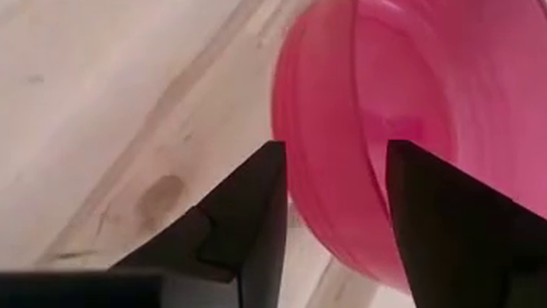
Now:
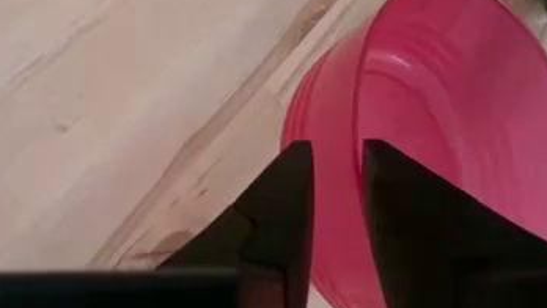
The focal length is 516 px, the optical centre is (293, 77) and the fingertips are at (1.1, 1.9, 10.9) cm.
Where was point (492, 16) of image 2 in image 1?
out of view
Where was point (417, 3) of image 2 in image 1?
out of view
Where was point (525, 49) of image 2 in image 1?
out of view
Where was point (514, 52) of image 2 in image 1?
out of view
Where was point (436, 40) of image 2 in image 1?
out of view
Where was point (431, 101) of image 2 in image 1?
[421, 44]
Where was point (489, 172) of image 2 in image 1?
[480, 110]
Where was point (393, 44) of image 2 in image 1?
out of view
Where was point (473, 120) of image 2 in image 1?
[463, 59]
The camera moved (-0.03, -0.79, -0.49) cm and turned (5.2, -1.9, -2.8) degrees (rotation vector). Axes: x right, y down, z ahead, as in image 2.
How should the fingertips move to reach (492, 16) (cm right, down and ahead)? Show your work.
Match in image 1: out of view, so can't triangulate
Depth ≈ 17.2 cm
Right of the camera = (x - centre x) × depth / focal length = (492 - 293) × 17.2 / 516 = 6.6 cm
Down from the camera = (y - centre y) × depth / focal length = (16 - 77) × 17.2 / 516 = -2.0 cm
Offset = (right, down, depth) - fingertips = (6.6, -2.0, 17.2) - (1.1, 1.9, 10.9) = (5.5, -3.9, 6.3) cm
Between the fingers? no
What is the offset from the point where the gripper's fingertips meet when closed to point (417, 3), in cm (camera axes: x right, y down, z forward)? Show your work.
Match in image 1: out of view, so can't triangulate
Depth ≈ 17.2 cm
Right of the camera = (x - centre x) × depth / focal length = (417 - 293) × 17.2 / 516 = 4.1 cm
Down from the camera = (y - centre y) × depth / focal length = (3 - 77) × 17.2 / 516 = -2.5 cm
Offset = (right, down, depth) - fingertips = (4.1, -2.5, 17.2) - (1.1, 1.9, 10.9) = (3.0, -4.4, 6.3) cm
Between the fingers? no
